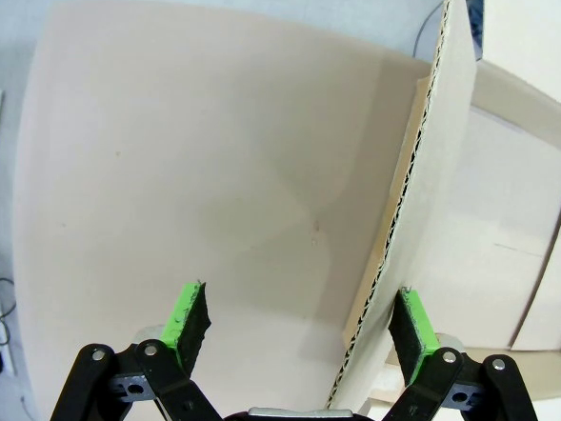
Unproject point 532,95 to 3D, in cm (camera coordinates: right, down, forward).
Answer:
(17.8, -8.1, 18.8)

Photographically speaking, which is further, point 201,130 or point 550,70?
point 201,130

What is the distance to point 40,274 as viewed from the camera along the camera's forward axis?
0.31 meters

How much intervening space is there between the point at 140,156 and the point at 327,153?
0.17 m

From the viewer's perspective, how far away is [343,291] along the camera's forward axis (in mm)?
318

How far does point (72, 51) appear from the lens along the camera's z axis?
0.27 metres

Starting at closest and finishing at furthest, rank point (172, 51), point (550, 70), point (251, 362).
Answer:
point (550, 70) < point (172, 51) < point (251, 362)

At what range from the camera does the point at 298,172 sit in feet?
0.97

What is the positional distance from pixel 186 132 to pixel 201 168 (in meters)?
0.03

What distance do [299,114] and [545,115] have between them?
0.698 ft

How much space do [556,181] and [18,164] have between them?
0.59 metres

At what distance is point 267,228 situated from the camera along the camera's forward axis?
30.6 centimetres

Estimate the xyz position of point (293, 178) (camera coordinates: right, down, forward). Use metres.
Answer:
(0.012, -0.028, 0.298)

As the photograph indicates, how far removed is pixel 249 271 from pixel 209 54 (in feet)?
0.65

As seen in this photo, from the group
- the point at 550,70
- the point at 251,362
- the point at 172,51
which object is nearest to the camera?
the point at 550,70

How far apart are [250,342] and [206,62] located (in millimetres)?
268

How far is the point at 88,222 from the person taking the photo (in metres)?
0.30

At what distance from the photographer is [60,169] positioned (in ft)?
0.96

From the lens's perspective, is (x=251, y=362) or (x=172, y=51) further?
(x=251, y=362)

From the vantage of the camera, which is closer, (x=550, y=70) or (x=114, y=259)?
(x=550, y=70)

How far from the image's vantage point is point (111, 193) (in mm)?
299

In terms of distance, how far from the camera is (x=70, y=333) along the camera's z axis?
1.074ft

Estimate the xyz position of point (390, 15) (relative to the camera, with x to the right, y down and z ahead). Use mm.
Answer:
(102, -180, 273)
